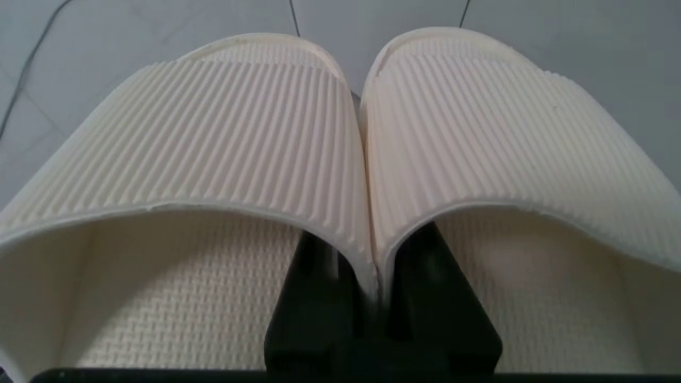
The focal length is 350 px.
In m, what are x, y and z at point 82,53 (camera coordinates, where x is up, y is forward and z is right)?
(0.342, 0.861, -0.629)

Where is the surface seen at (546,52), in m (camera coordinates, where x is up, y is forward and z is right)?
(0.119, 0.295, 0.182)

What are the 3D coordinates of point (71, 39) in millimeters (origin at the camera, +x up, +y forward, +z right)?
(384, 879, -669)

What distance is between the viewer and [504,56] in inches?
5.94

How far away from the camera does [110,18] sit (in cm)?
88.9

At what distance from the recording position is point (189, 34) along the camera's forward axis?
0.845 meters

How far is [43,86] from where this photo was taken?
2.774 feet

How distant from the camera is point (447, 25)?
0.336 m

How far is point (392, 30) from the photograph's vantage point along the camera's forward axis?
0.401 metres

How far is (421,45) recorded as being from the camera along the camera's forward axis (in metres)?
0.161

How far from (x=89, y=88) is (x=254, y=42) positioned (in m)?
0.872

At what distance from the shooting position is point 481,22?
310 millimetres

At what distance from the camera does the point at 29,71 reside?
0.867 meters

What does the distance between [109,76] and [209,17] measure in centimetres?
27.8
